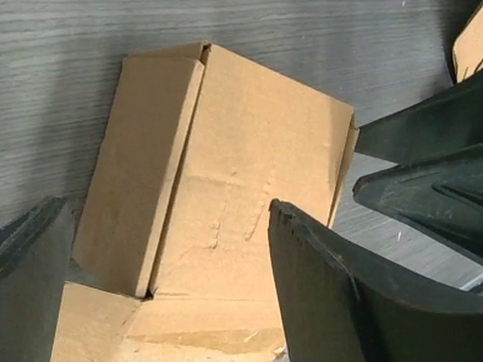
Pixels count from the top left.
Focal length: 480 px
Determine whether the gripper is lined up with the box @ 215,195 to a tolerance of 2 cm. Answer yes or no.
no
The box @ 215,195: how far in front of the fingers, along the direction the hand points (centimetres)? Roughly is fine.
3 cm
